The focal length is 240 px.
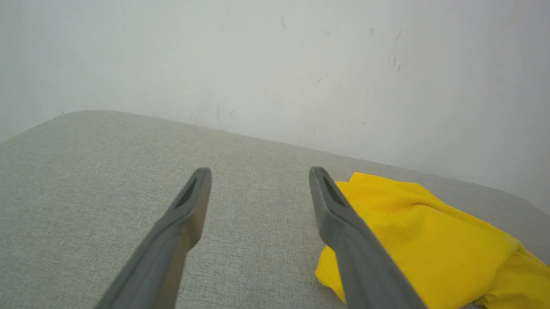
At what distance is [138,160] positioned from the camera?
335 mm

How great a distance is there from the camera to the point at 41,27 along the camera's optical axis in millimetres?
517

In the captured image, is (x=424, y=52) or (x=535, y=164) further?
(x=535, y=164)

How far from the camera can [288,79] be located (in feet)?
1.927

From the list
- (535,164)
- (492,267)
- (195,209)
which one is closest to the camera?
(195,209)

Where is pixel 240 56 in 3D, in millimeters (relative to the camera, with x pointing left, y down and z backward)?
(82, -230, -560)

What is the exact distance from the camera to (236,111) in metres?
0.630

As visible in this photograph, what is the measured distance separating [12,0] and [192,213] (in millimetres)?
797

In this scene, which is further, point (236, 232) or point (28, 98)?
point (28, 98)

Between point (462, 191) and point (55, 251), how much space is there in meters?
0.622

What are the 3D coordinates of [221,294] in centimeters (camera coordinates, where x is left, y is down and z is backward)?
(4.6, 11.8, -20.9)

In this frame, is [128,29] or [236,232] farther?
[128,29]

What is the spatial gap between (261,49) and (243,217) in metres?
0.416

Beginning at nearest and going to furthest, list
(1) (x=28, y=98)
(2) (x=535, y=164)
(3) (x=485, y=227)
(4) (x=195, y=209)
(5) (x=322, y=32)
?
(4) (x=195, y=209), (3) (x=485, y=227), (5) (x=322, y=32), (1) (x=28, y=98), (2) (x=535, y=164)

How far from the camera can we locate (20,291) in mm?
178

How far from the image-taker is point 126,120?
449 mm

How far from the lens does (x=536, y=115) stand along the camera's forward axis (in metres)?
0.638

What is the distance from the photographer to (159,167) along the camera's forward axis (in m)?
0.329

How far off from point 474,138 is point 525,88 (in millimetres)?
170

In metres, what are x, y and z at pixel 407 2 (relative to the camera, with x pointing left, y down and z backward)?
(-0.285, -0.328, -0.502)

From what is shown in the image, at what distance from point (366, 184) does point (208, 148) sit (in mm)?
250

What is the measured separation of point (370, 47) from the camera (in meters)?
0.549

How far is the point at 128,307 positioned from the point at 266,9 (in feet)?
1.887
